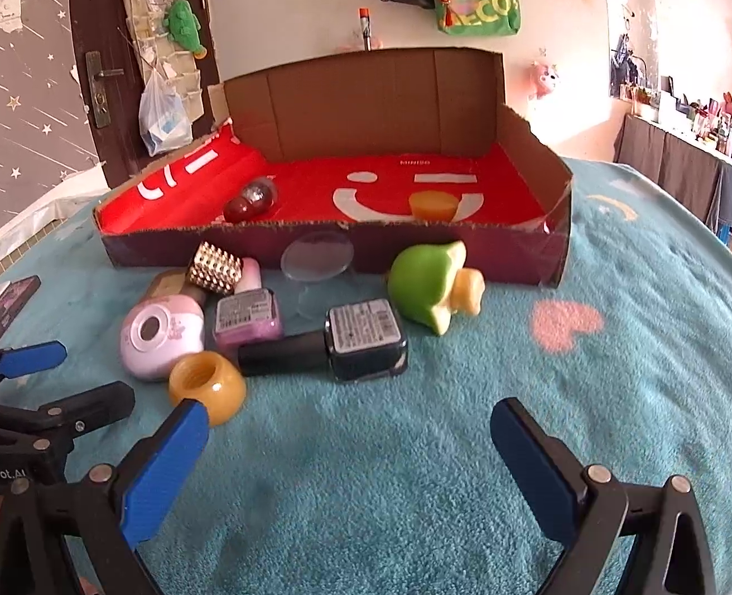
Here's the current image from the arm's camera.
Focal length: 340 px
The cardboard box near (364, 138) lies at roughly forty centimetres from the camera.
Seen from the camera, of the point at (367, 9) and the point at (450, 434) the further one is the point at (367, 9).
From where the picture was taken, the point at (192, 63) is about ninety-nine centimetres away.
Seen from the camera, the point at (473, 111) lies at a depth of thirty-five centimetres.
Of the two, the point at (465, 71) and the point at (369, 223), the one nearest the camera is the point at (369, 223).
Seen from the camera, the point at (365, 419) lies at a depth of thirteen centimetres.
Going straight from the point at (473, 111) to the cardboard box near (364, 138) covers fourteen centimetres.
